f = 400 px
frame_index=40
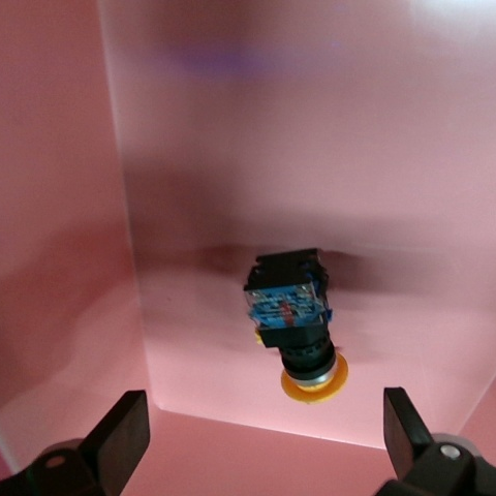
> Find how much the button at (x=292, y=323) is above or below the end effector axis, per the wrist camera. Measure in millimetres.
22 mm up
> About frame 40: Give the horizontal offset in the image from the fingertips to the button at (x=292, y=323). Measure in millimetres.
11 mm right
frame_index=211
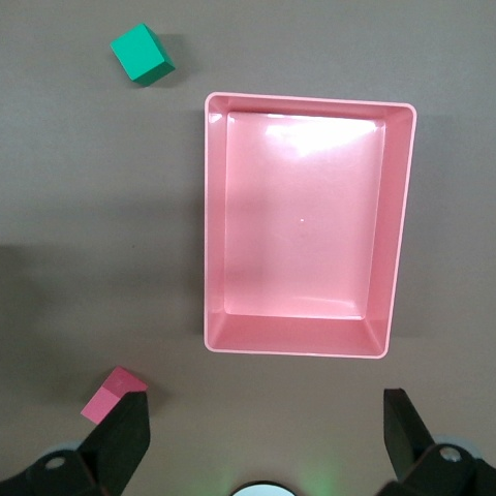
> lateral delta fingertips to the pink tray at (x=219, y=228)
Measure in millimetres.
86 mm left
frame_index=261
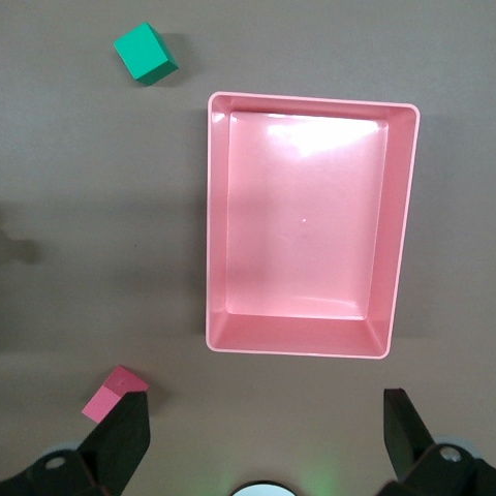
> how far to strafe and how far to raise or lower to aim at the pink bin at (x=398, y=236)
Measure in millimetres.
146 mm right; 36 mm up
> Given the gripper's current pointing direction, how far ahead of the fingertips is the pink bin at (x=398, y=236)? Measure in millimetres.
approx. 342 mm
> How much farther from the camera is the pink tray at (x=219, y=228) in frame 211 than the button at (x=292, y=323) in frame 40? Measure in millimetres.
360 mm
